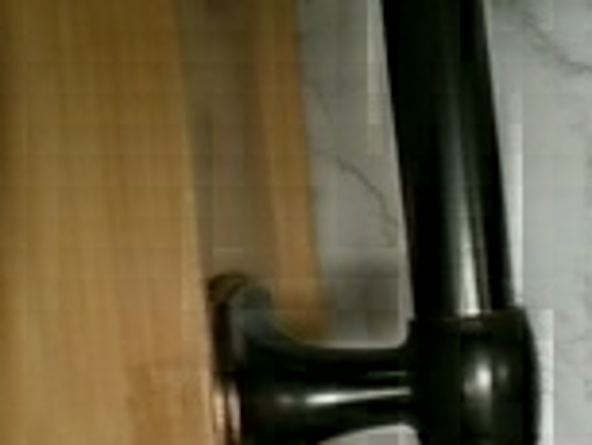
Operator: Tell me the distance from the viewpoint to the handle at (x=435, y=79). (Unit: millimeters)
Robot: 235
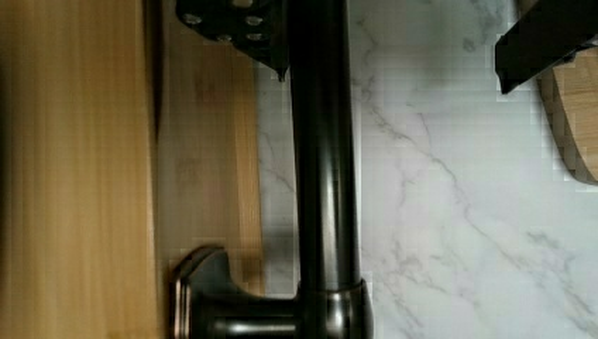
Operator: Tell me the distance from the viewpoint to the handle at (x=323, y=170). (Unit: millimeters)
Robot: 148
